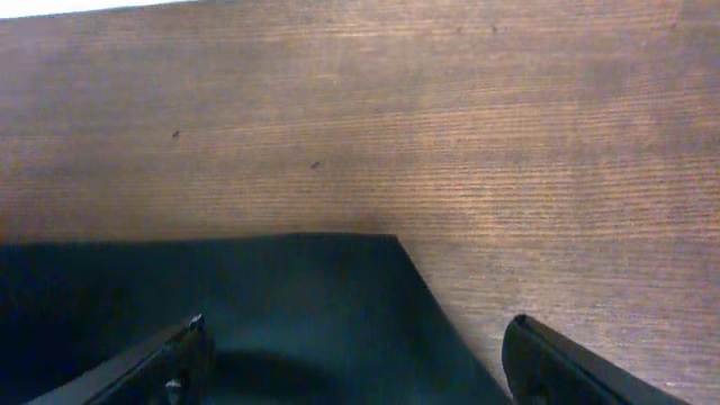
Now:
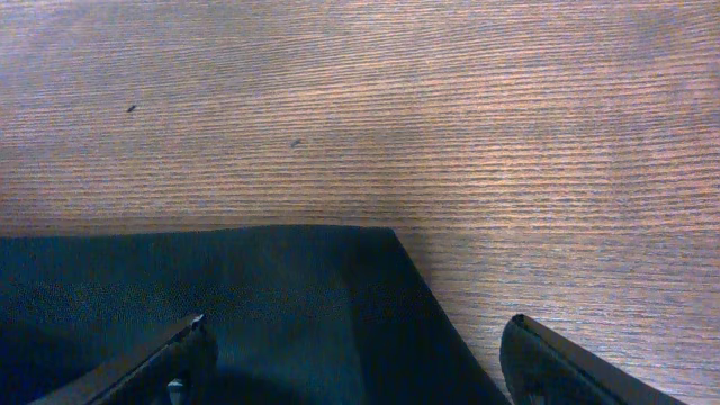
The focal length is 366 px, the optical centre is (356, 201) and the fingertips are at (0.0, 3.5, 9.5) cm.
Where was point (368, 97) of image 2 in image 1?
[375, 127]
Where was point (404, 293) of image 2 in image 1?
[406, 290]
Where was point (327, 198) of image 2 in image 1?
[341, 211]
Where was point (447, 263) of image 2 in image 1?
[440, 264]
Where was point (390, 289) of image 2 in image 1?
[394, 285]
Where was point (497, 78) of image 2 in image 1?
[482, 112]
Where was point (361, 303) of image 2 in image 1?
[370, 296]
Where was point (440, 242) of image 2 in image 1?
[434, 247]
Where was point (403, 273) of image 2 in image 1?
[405, 273]
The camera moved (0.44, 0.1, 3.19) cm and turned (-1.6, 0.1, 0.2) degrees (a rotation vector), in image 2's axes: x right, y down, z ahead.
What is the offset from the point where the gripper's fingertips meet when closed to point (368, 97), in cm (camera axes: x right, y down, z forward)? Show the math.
In image 1: (375, 127)
Lens distortion: small
Corrected for the turn = (375, 127) rotated by (1.6, -0.1, -0.2) degrees = (374, 116)
Shift in y = 116 − 97 = 19 px
Pixels from centre = 116 − 201 = -85 px
Depth = (focal length × move down − pixels from centre × move ahead) / shift = (366 × 0.1 − (-85) × 3.19) / 19 = (36.6 − (-271.15)) / 19 = 307.75 / 19 = 16.2 cm
Right of the camera = (x − centre x) × depth / focal length = (368 − 356) × 16.2 / 366 = 0.5 cm
Down from the camera = (y − centre y) × depth / focal length = (97 − 201) × 16.2 / 366 = -4.6 cm
From the fingertips = (right, down, depth) − fingertips = (0.5, -4.6, 16.2) − (0.0, 3.5, 9.5) = (0.5, -8.1, 6.7) cm
Would the fingertips close on that exact spot? no
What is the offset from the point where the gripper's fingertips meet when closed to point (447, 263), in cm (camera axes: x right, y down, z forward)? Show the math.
In image 1: (440, 264)
Lens distortion: small
Corrected for the turn = (440, 264) rotated by (1.6, -0.1, -0.2) degrees = (439, 253)
Shift in y = 253 − 263 = -10 px
Pixels from centre = 253 − 201 = 52 px
Depth = (focal length × move down − pixels from centre × move ahead) / shift = (366 × 0.1 − 52 × 3.19) / (-10) = (36.6 − 165.88) / (-10) = -129.28 / (-10) = 12.9 cm
Right of the camera = (x − centre x) × depth / focal length = (447 − 356) × 12.9 / 366 = 3.2 cm
Down from the camera = (y − centre y) × depth / focal length = (263 − 201) × 12.9 / 366 = 2.2 cm
From the fingertips = (right, down, depth) − fingertips = (3.2, 2.2, 12.9) − (0.0, 3.5, 9.5) = (3.2, -1.3, 3.4) cm
Would the fingertips close on that exact spot? no
